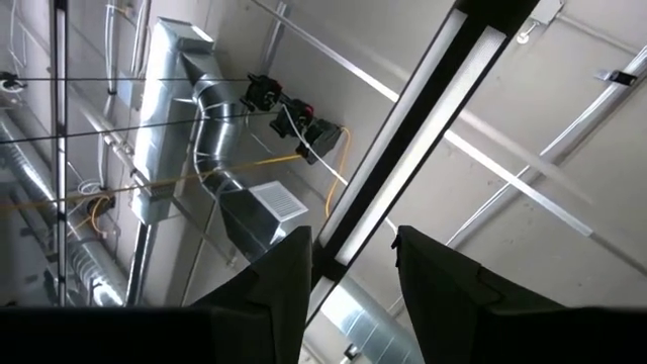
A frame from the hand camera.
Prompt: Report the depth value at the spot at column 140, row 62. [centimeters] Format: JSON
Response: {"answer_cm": 336.3}

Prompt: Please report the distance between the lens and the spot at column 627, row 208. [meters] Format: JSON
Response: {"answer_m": 1.444}

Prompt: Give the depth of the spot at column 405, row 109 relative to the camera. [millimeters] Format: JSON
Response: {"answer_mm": 1166}

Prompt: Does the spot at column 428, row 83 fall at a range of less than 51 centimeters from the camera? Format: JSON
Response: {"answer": false}

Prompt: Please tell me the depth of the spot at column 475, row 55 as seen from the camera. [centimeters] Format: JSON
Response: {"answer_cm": 101.2}

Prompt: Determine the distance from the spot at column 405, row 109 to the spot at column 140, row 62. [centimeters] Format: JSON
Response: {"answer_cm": 327.5}

